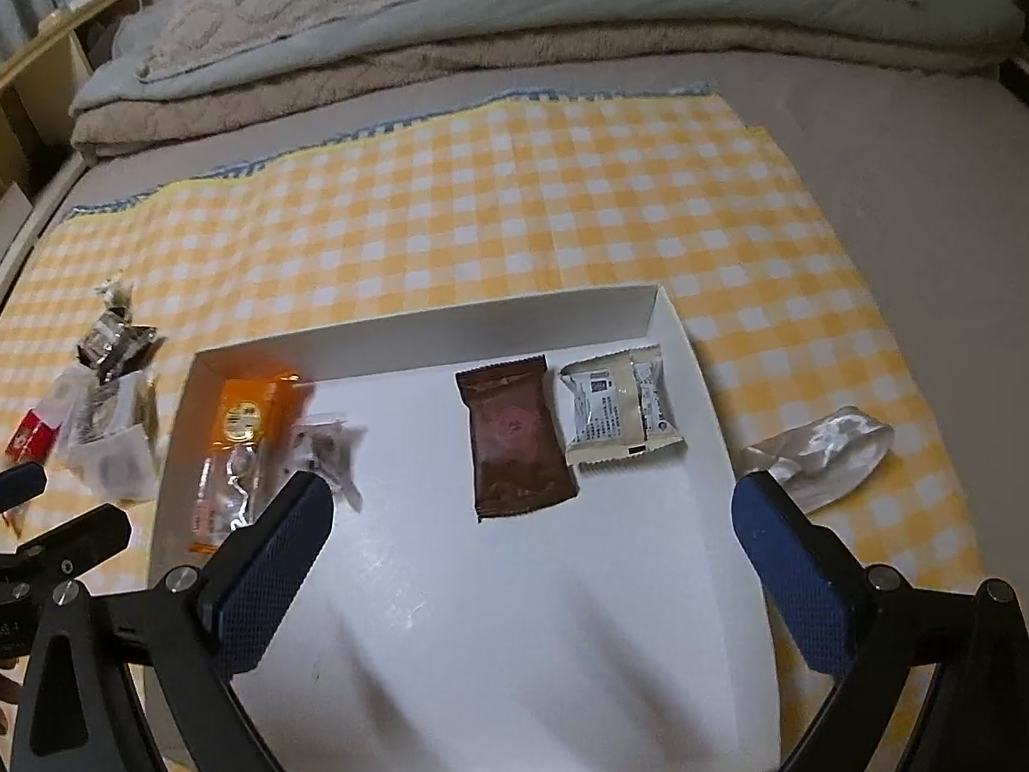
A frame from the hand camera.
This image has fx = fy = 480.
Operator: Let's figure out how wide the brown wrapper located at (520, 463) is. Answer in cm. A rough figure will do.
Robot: 5 centimeters
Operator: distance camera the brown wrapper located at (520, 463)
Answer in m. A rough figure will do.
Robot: 0.25 meters
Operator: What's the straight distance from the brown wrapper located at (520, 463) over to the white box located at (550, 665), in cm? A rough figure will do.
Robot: 11 centimeters
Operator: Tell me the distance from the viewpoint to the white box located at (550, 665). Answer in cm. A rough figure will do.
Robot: 19 centimeters
